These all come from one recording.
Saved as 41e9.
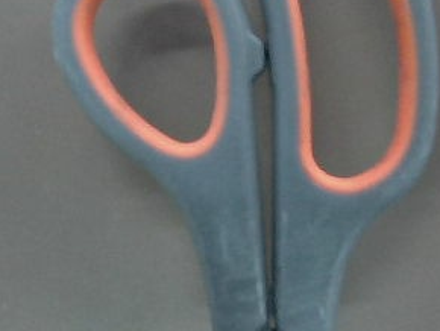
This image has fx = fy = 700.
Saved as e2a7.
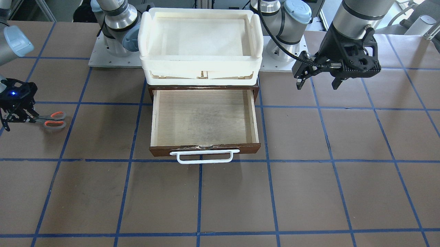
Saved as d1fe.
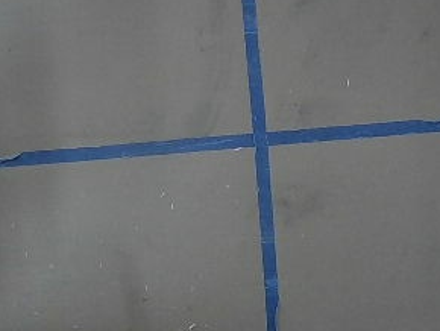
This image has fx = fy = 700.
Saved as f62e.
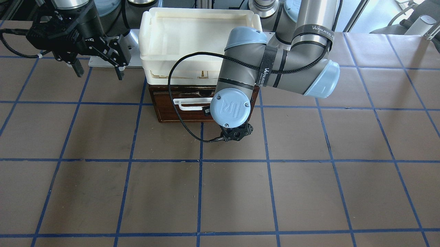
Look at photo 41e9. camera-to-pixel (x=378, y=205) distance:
17 cm
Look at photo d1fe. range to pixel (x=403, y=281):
51 cm
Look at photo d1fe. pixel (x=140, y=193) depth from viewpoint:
51 cm
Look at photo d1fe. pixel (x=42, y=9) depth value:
50 cm
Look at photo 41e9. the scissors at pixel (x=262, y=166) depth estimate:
17 cm
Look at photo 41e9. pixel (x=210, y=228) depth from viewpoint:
15 cm
